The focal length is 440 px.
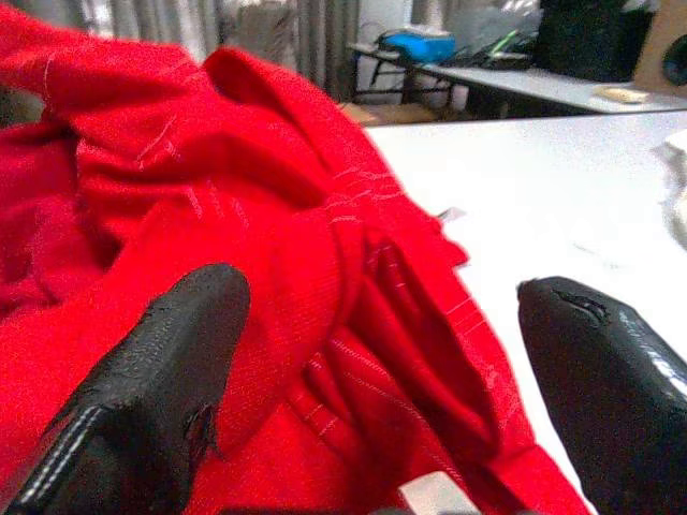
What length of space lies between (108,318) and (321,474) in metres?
0.07

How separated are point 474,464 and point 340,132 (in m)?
0.18

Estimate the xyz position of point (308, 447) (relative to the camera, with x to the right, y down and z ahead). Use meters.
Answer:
(-0.011, 0.056, 0.131)

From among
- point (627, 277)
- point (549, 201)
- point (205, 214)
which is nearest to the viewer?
point (205, 214)

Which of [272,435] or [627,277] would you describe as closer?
[272,435]

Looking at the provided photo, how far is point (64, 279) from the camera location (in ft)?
0.58

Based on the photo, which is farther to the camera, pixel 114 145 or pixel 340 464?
pixel 114 145

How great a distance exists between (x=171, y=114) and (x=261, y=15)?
124.6 centimetres

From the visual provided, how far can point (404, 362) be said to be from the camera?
143 mm

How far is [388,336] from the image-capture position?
5.65 inches

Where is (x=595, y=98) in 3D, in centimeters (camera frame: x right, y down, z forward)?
(56.8, -37.0, 99.7)

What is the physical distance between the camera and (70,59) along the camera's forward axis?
0.20 meters

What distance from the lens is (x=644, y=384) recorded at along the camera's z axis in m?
0.06

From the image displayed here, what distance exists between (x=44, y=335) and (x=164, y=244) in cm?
4.5

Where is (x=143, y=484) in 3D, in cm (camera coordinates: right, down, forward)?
(-2.9, 3.2, 6.3)

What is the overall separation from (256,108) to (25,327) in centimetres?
17.2

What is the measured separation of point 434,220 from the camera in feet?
1.19

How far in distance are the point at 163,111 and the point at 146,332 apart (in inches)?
5.75

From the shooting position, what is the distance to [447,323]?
14.6cm

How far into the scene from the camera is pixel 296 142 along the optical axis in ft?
0.68

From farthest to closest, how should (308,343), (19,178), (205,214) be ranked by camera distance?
(19,178) → (205,214) → (308,343)

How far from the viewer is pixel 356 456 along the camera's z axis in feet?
0.43

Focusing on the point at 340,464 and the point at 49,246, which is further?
the point at 49,246
